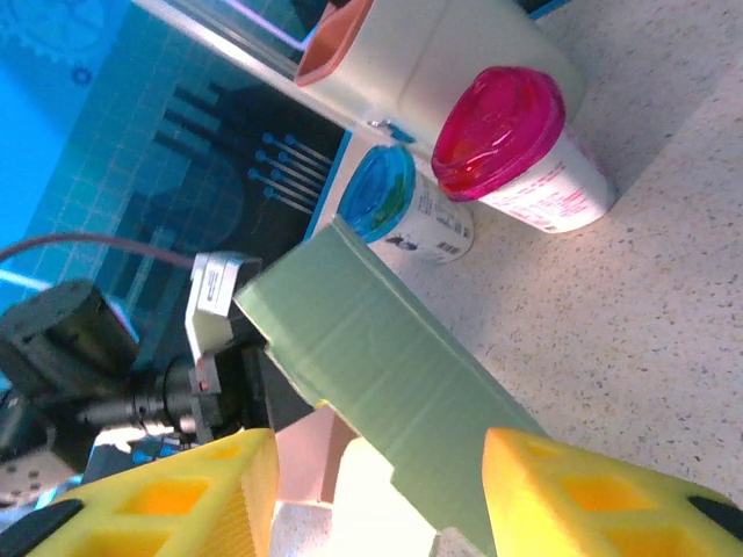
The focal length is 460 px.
Query: If this were one lens of a stereo pair, which would show the larger disparity between left and right images: the pink-lidded cup located at (499, 128) or the blue-lidded cup located at (377, 192)?
Result: The pink-lidded cup.
Query: Hand placement for shoving the pink-lidded cup located at (499, 128) toward the gripper: left or right side of it, from the camera's view?
Result: Right.
Query: To grab the pink-lidded cup located at (499, 128), should the gripper move toward the right or left side of the image?
Result: Right.
Query: Does `assert z(the pink-lidded cup located at (499, 128)) <= z(the blue-lidded cup located at (377, 192))` pass, with z the distance along the camera's optical axis?
Result: Yes.
